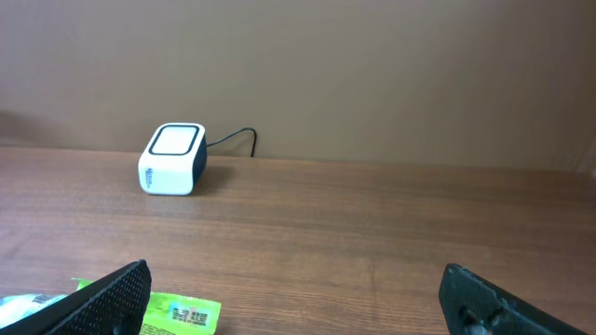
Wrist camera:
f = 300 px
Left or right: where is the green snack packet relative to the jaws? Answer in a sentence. The green snack packet is positioned to the gripper's left.
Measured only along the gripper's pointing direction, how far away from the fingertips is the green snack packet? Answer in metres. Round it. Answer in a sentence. Along the tool axis, the green snack packet sits beyond the tool tip by 0.12 m.
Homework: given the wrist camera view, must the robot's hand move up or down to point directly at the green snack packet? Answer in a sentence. For the fingers to point right at the green snack packet, the wrist-cam view says move down.
